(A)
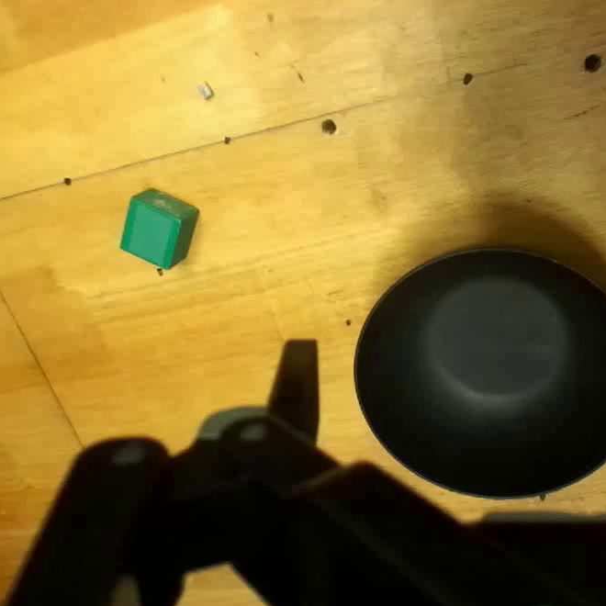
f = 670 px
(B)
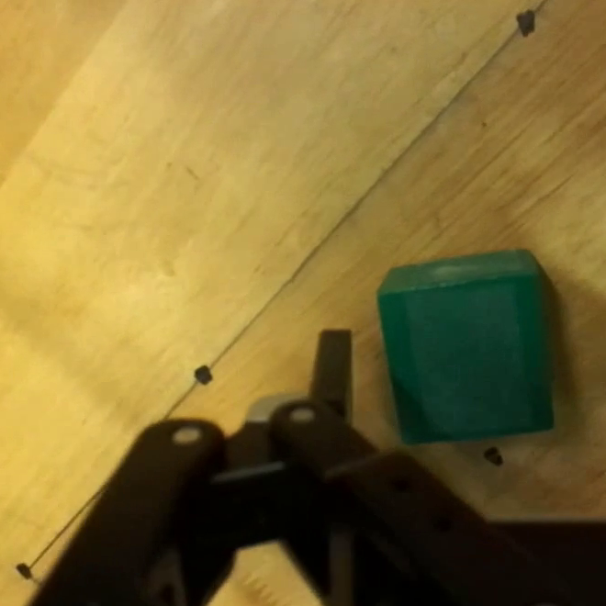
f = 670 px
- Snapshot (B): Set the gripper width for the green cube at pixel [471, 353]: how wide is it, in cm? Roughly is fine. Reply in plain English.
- The green cube at pixel [471, 353] measures 4 cm across.
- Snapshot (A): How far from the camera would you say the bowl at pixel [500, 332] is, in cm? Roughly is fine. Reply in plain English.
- The bowl at pixel [500, 332] lies at roughly 43 cm from the camera.
